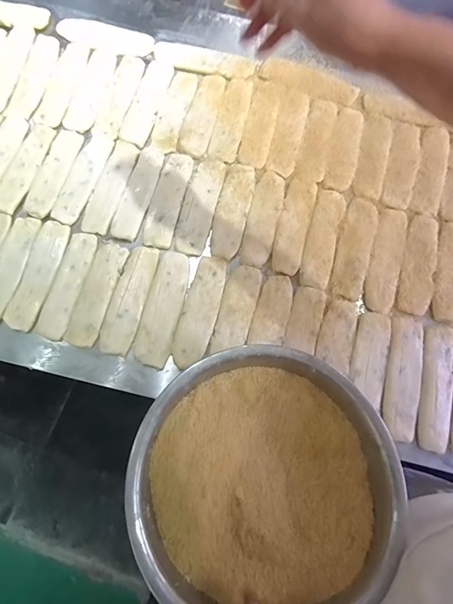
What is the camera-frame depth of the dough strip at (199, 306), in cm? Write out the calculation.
Edges: (215, 258), (183, 369)
True size parallel to the image plane: about 18.8 cm
Size in the image = sqrt((215 - 183)^2 + (369 - 258)^2) = 116 px
Focal length: about 350 px
Depth = focal length * true size / size in the image = 350 * 18.8 / 116 = 56.7 cm
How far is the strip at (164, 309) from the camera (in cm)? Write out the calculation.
Edges: (178, 253), (147, 365)
True size parallel to the image plane: about 18.9 cm
Size in the image = sqrt((178 - 147)^2 + (365 - 253)^2) = 116 px
Depth = focal length * true size / size in the image = 350 * 18.9 / 116 = 57.0 cm
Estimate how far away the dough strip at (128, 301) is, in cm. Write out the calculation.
Edges: (146, 247), (110, 354)
True size parallel to the image plane: about 18.5 cm
Size in the image = sqrt((146 - 110)^2 + (354 - 247)^2) = 113 px
Depth = focal length * true size / size in the image = 350 * 18.5 / 113 = 57.3 cm
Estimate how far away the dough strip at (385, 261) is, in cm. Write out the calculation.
Edges: (396, 210), (375, 311)
True size parallel to the image plane: about 18.2 cm
Size in the image = sqrt((396 - 375)^2 + (311 - 210)^2) = 103 px
Depth = focal length * true size / size in the image = 350 * 18.2 / 103 = 61.8 cm
